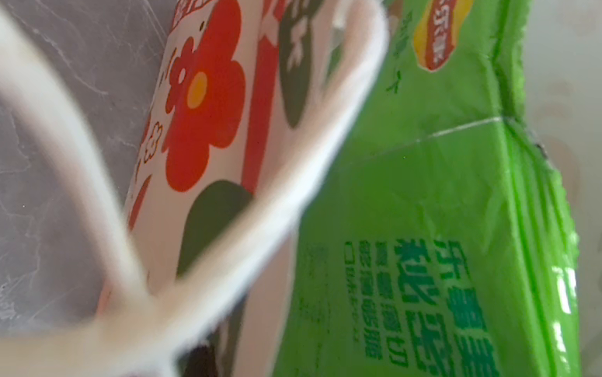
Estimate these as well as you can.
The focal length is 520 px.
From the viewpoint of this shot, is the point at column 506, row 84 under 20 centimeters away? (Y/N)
Y
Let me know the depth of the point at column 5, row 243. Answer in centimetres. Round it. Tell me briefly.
Estimated at 29 centimeters.
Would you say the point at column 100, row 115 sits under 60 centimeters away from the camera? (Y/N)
Y
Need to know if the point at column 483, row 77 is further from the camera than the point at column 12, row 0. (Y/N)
N
